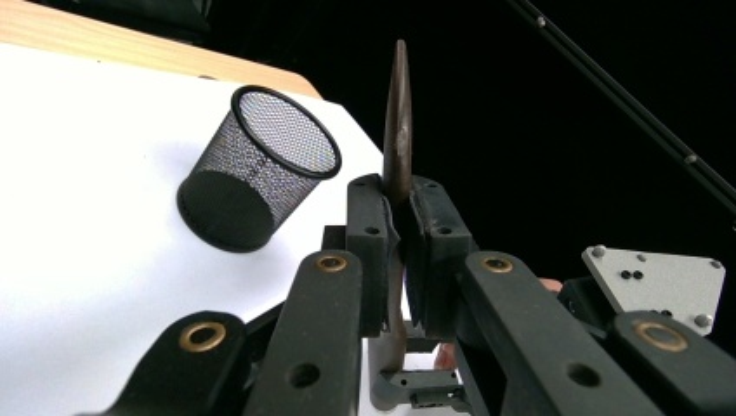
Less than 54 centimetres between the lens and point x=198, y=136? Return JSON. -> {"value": true}
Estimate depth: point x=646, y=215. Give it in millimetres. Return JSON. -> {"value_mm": 961}
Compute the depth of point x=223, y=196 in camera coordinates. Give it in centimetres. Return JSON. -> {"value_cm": 26.4}
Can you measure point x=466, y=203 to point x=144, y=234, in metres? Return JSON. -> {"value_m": 1.065}
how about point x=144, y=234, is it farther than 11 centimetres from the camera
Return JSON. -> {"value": true}
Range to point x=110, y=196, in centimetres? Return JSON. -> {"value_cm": 25.4}
